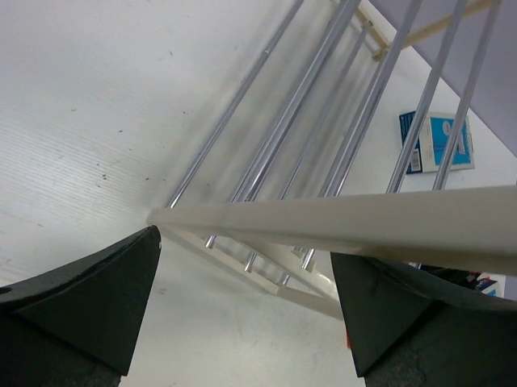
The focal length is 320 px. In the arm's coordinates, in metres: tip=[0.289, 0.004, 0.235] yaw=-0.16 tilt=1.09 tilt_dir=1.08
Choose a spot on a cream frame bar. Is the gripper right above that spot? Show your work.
Cream frame bar: pixel (363, 218)
Going straight down, the gripper lands at: (246, 233)
Error right in the picture ≈ 0.004 m
Error up in the picture ≈ 0.005 m
Picture right, in the arm's axes = (cos(yaw), sin(yaw)) = (cos(-0.16), sin(-0.16)) = (0.987, -0.159)
Picture up, in the arm's axes = (-sin(yaw), cos(yaw)) = (0.159, 0.987)
Move = error right × picture right + error up × picture up = 0.004 × (0.987, -0.159) + 0.005 × (0.159, 0.987) = (0.005, 0.004) m
Goal = tip + move = (0.289, 0.004) + (0.005, 0.004) = (0.294, 0.008) m
Length of the move = √(0.005² + 0.004²) = 0.006 m
Lined up (within 0.02 m)? 0.006 < 0.02, so yes
